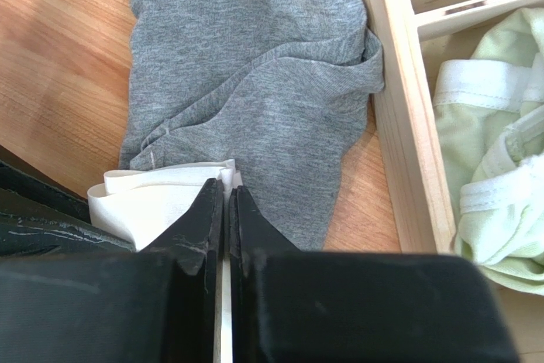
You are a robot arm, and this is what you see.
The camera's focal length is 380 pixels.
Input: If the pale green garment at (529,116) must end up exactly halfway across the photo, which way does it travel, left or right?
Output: left
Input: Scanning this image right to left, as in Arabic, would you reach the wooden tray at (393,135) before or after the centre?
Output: before
